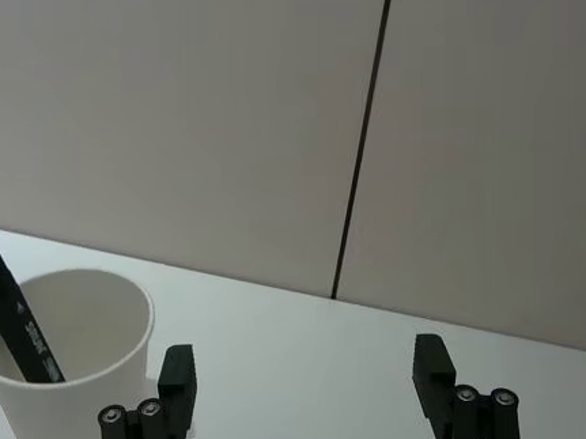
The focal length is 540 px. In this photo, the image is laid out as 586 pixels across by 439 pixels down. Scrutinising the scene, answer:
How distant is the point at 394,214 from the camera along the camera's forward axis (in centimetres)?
42.7

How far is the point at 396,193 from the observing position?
417 mm

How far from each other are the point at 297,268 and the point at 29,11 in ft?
0.970

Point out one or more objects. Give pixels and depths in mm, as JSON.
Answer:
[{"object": "pen", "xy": [2, 301], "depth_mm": 271}, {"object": "cup", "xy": [83, 416], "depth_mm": 264}]

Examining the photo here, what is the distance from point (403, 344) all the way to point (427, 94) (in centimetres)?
20.8

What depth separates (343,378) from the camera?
0.414 metres

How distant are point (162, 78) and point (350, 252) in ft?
0.679

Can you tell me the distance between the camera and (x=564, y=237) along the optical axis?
408 mm

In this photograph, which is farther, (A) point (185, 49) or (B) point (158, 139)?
(B) point (158, 139)

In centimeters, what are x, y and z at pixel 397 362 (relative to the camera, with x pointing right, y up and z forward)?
(8.4, -11.5, 43.5)

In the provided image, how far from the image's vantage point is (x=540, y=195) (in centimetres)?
39.3

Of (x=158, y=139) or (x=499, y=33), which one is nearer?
(x=499, y=33)

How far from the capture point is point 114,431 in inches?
5.68

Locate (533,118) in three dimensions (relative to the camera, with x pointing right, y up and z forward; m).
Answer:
(0.165, 0.069, 0.364)

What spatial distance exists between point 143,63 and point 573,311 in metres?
0.399

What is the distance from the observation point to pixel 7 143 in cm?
46.5

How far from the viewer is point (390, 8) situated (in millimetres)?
344

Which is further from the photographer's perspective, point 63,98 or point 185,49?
point 63,98
